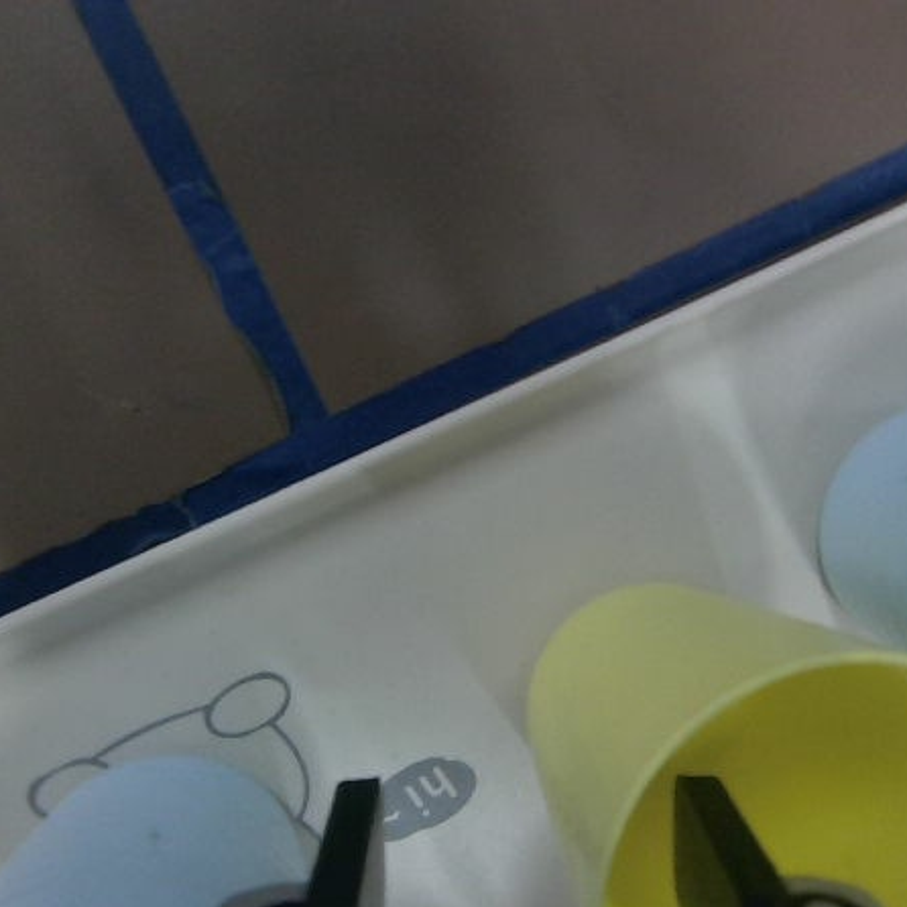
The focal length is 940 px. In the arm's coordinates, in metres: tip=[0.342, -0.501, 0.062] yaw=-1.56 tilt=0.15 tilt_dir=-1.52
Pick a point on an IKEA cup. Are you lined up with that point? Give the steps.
IKEA cup: pixel (881, 773)
Going straight down, the gripper lands at: (473, 717)
Error right in the picture ≈ 0.068 m
Error up in the picture ≈ 0.002 m
Picture right, in the arm's axes = (cos(yaw), sin(yaw)) = (cos(-1.56), sin(-1.56)) = (0.011, -1.000)
Picture up, in the arm's axes = (-sin(yaw), cos(yaw)) = (1.000, 0.011)
Move = error right * picture right + error up * picture up = 0.068 * (0.011, -1.000) + 0.002 * (1.000, 0.011) = (0.003, -0.068) m
Target = tip + move = (0.342, -0.501) + (0.003, -0.068) = (0.345, -0.569) m
Distance to move = sqrt(0.003^2 + (-0.068)^2) = 0.068 m
Lined up (within 0.02 m)? 0.068 >= 0.02, so no
